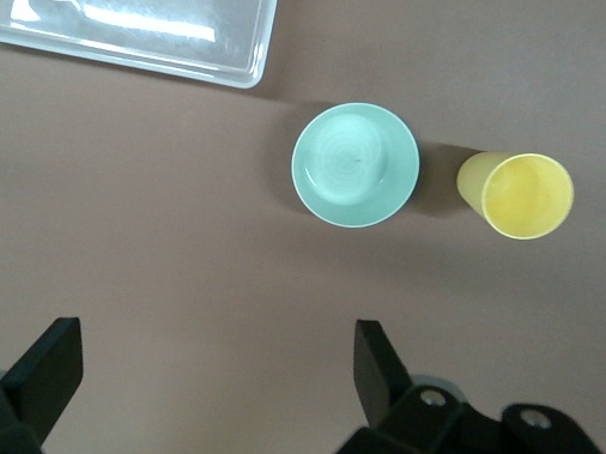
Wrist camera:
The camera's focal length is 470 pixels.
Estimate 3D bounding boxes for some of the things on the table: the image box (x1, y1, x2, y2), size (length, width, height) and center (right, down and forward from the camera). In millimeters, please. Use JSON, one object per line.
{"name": "yellow cup", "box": [457, 152, 574, 240], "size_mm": [78, 75, 79], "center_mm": [191, -36, 465]}
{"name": "turquoise bowl", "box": [292, 103, 419, 228], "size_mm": [118, 115, 34], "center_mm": [49, -62, 468]}

